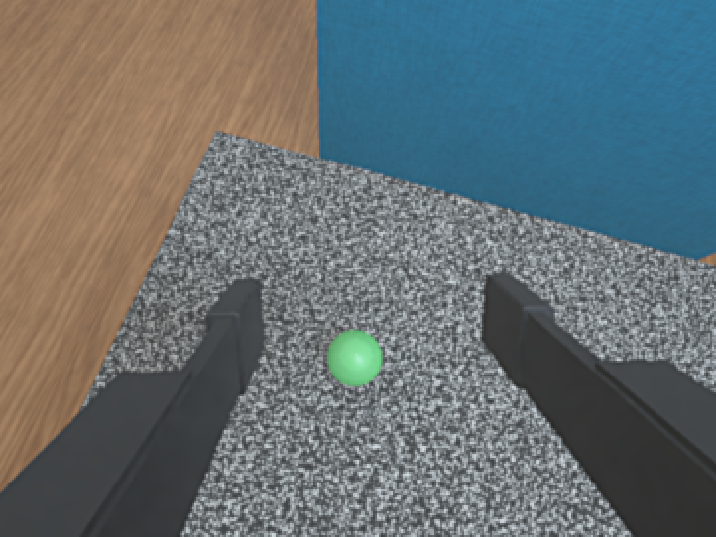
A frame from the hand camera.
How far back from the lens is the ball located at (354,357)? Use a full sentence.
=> From the lens, the ball located at (354,357) is about 11.1 inches away.
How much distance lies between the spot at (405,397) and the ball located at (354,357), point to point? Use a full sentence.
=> A straight line from the spot at (405,397) to the ball located at (354,357) would be 2.4 inches long.
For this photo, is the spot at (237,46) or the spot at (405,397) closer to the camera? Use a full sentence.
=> In this photo, of the spot at (237,46) and the spot at (405,397), the one closer to the camera is the spot at (405,397).
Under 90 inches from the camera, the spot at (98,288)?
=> Yes
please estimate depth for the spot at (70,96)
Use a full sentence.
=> The distance between the lens and the spot at (70,96) is 46.4 inches.
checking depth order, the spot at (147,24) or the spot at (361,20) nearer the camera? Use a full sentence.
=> Of the spot at (147,24) and the spot at (361,20), the camera is closer to the spot at (361,20).
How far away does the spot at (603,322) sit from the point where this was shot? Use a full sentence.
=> The distance from the camera to the spot at (603,322) is 13.7 inches.
